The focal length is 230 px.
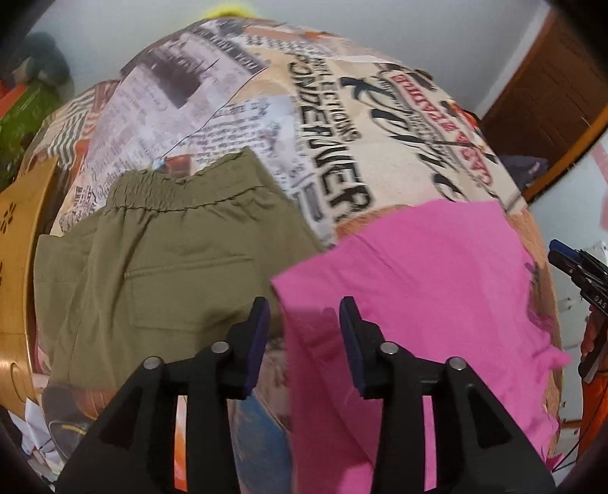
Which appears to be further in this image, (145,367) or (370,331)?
(370,331)

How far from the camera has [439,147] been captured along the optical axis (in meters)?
0.280

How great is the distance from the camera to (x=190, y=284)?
17.6 cm

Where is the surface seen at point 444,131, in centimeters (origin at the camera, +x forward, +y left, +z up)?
(29.0, -22.1, 18.1)

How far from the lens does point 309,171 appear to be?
24.3 centimetres

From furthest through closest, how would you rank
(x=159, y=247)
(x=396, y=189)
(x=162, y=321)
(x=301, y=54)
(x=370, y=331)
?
(x=301, y=54) > (x=396, y=189) > (x=159, y=247) > (x=162, y=321) > (x=370, y=331)

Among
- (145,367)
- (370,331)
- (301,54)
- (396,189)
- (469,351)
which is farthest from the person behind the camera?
(301,54)

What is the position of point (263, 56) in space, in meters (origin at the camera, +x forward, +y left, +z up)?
(0.267, 0.063, 0.289)

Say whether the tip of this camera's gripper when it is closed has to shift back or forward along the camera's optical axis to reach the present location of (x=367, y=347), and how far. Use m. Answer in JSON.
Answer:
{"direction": "back", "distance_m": 0.052}

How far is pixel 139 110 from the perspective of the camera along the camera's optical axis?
23.6 centimetres

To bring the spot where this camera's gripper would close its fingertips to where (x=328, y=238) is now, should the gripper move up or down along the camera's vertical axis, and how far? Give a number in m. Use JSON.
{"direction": "up", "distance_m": 0.042}

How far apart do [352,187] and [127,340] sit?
0.781ft

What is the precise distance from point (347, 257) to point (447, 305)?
0.273 feet

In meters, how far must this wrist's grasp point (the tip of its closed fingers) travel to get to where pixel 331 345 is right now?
0.034

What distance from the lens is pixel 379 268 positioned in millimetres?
160

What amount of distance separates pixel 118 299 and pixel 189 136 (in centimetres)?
22.7

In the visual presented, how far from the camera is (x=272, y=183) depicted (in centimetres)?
23.5

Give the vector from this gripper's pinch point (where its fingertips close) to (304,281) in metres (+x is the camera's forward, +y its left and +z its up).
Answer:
(0.037, 0.000, 0.009)

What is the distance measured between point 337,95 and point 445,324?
1.084ft

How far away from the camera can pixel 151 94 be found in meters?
0.244

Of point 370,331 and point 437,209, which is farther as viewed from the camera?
point 437,209

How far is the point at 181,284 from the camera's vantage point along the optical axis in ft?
0.565

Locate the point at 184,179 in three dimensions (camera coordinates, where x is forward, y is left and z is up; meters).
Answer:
(0.223, 0.132, 0.072)

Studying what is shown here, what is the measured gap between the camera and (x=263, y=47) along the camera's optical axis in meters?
0.271

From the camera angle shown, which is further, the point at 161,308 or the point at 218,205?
the point at 218,205

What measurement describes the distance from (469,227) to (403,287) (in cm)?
9.7

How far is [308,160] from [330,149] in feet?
0.091
